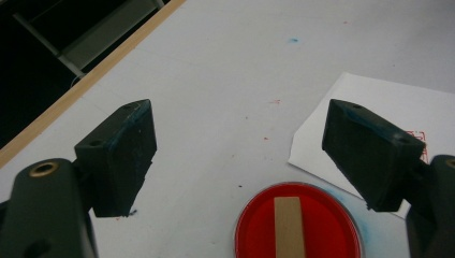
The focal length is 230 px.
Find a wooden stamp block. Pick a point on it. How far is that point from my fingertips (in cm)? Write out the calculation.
Where the fingertips would meet: at (237, 119), depth ~ 10.8 cm
Wooden stamp block: at (289, 226), depth ~ 13.0 cm
Forward = object depth - fingertip depth = 13.0 - 10.8 = 2.2 cm
Right of the fingertips ~ 3.0 cm
Down from the fingertips ~ 5.9 cm
Total distance = sqrt(forward**2 + right**2 + down**2) = sqrt(2.2**2 + 3.0**2 + 5.9**2) = 7.0 cm
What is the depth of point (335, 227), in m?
0.144
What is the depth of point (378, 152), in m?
0.075
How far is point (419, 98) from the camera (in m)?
0.186
